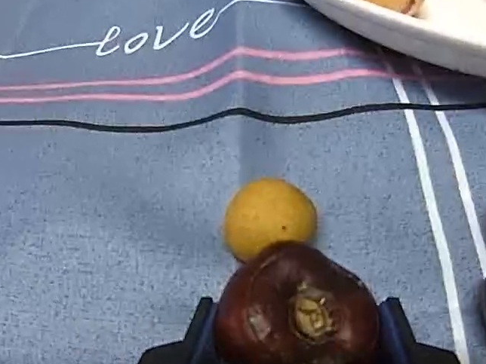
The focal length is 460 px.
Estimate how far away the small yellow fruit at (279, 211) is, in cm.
12.9
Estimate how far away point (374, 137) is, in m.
0.164
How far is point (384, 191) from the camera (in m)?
0.150
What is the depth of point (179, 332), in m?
0.117
